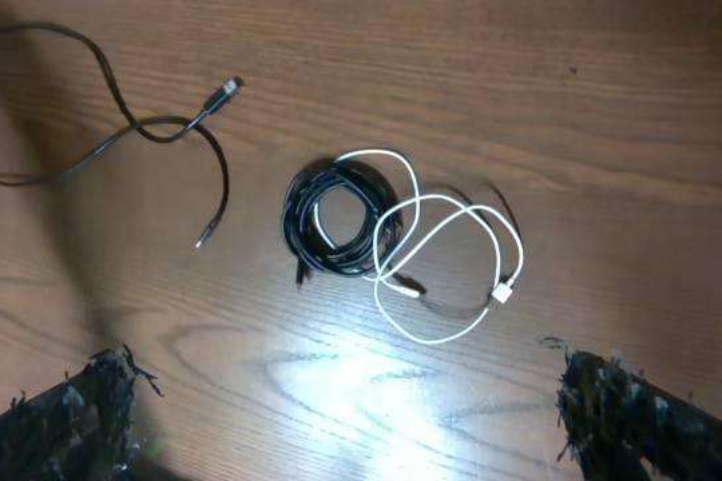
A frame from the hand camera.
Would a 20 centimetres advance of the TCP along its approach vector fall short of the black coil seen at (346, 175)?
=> Yes
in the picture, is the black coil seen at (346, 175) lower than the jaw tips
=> No
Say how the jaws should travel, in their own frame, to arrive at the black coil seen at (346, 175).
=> 0.8 centimetres to the right, then 4.0 centimetres down, then 30.8 centimetres forward
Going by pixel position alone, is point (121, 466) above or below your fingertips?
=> Below
